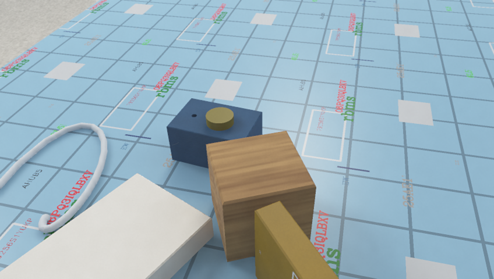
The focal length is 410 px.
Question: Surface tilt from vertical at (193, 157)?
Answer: 0 degrees.

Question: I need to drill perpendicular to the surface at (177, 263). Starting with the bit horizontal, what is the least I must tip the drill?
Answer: 0 degrees.

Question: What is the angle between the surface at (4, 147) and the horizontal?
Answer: 0 degrees.

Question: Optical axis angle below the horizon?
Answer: 39 degrees.

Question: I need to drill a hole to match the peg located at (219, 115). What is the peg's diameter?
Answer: 2 centimeters.

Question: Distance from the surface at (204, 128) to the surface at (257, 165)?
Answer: 8 centimeters.

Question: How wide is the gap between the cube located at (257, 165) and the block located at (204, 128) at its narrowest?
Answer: 2 centimeters.

